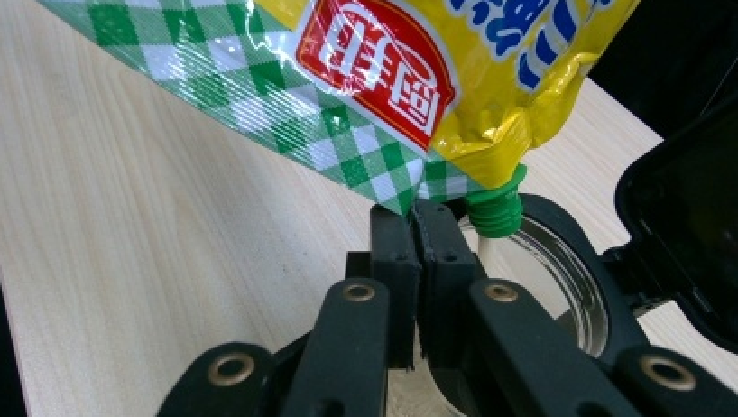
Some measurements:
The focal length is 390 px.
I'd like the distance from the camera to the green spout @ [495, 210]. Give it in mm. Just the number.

109

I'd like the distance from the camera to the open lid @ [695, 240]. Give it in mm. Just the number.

121

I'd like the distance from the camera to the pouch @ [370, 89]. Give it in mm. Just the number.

81

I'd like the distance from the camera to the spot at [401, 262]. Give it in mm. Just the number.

77

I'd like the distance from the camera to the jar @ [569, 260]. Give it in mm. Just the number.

135

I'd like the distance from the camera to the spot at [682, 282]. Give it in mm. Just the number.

124

